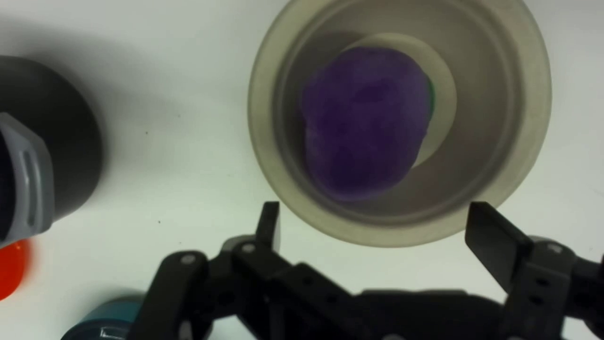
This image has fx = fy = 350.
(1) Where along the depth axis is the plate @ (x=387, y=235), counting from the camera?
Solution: ~19.9 cm
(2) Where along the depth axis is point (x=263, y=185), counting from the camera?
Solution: ~23.9 cm
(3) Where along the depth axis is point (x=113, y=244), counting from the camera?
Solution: ~26.3 cm
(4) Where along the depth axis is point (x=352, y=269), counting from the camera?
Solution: ~25.4 cm
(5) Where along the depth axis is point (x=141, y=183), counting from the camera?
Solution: ~24.6 cm
